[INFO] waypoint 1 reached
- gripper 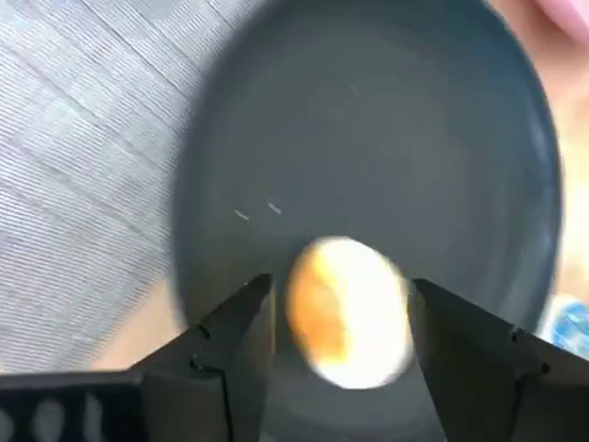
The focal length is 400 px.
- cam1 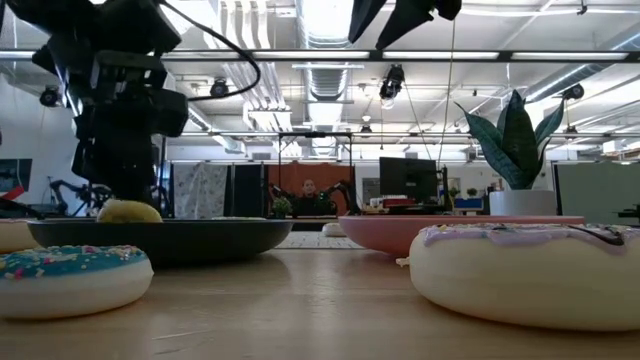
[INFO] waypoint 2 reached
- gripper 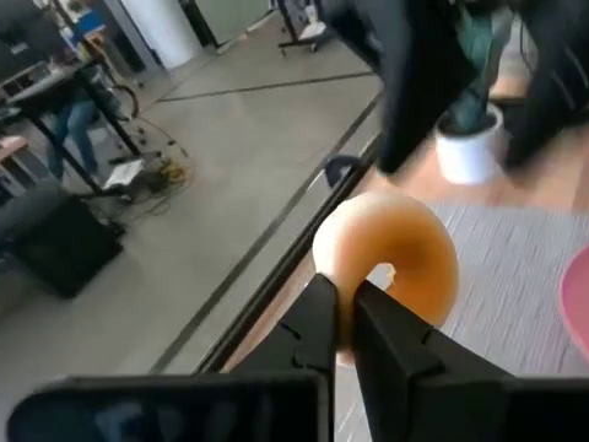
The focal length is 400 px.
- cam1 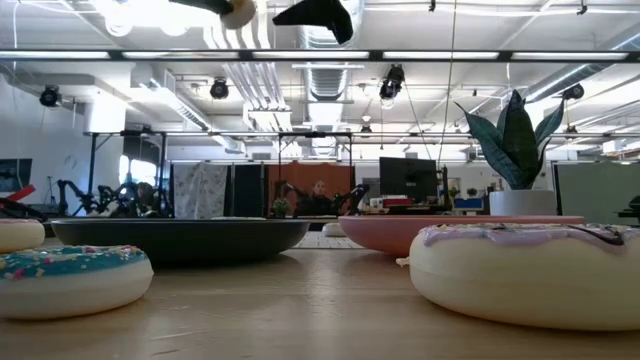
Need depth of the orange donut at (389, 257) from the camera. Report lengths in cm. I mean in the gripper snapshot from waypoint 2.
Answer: Maybe 10.8 cm.
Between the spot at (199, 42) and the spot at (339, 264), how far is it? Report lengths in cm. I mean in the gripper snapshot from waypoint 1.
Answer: They're about 9.3 cm apart.
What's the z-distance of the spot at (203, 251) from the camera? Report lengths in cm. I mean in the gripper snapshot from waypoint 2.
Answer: It's about 238.3 cm away.
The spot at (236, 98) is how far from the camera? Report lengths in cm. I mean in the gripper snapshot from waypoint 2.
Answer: I'd say 434.4 cm.
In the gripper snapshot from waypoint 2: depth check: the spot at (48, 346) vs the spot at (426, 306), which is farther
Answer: The spot at (48, 346).
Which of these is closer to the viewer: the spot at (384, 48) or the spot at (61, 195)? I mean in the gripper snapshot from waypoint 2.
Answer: Should be the spot at (384, 48).
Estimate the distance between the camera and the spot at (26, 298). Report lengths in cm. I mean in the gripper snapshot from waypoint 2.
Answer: It's roughly 277.2 cm from the lens.
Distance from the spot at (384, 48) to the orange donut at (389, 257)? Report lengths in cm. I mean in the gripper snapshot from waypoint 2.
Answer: Around 9.4 cm, point to point.
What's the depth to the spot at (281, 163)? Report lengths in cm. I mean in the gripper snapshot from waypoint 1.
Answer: Close to 15.3 cm.
